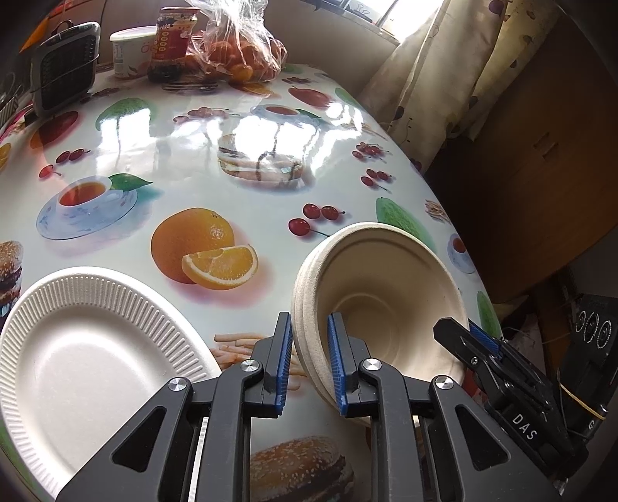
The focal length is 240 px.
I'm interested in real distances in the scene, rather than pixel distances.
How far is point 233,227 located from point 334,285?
0.297 feet

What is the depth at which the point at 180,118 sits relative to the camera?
0.22 m

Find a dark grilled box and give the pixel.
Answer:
(64, 66)

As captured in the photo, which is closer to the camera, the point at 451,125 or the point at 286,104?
the point at 286,104

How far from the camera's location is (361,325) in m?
0.17

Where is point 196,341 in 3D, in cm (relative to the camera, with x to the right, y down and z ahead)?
(-5.8, 4.3, 10.9)

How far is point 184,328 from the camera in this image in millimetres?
110

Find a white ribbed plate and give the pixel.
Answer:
(77, 347)

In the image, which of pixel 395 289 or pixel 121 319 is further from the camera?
pixel 395 289

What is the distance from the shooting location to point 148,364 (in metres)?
0.11

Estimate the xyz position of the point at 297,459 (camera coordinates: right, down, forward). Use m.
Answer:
(-0.007, 0.131, 0.114)

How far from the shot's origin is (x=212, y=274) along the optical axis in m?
0.15

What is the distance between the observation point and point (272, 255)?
0.18 metres

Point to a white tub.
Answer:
(131, 50)

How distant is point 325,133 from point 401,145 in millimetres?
317

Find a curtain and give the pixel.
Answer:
(443, 69)

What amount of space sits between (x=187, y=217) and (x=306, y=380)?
0.15m

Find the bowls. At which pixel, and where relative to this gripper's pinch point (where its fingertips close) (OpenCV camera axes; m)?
[386, 294], offset (0.062, -0.008, 0.047)

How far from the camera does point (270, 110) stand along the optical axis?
0.962ft

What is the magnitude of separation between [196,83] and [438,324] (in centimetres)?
43.7

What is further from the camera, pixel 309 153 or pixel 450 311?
pixel 309 153

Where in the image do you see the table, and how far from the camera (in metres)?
[251, 185], 0.209 metres

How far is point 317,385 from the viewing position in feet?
0.32
